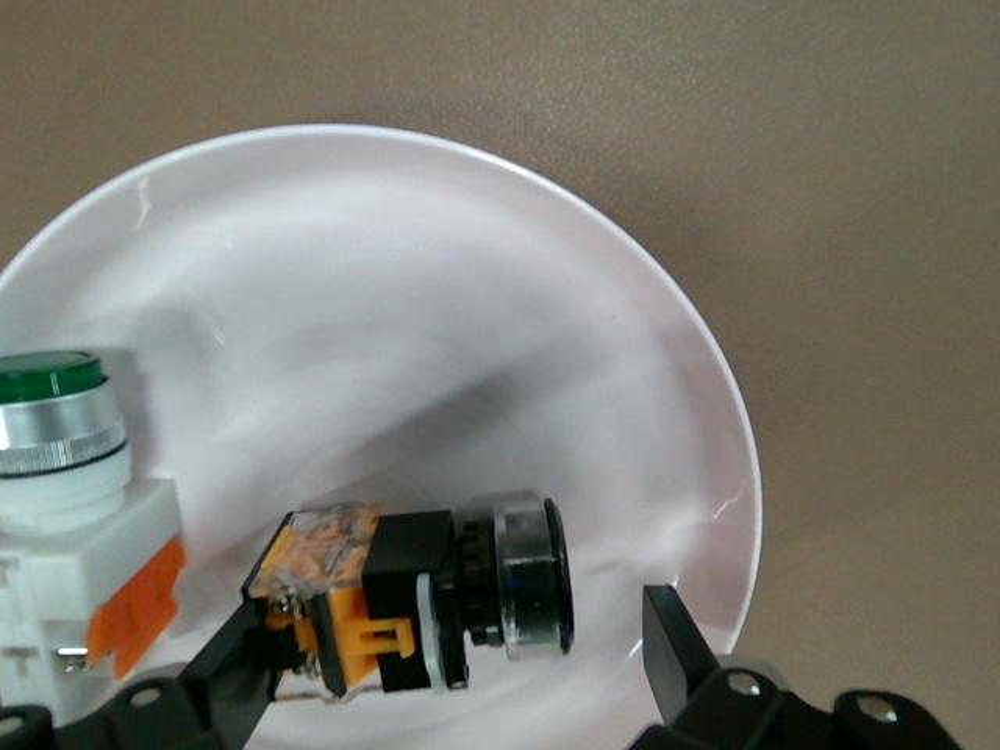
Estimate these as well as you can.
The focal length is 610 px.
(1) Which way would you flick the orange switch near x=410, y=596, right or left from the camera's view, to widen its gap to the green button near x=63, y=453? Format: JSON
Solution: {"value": "right"}
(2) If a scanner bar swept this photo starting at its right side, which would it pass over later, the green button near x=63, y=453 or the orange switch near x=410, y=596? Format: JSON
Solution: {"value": "the green button"}
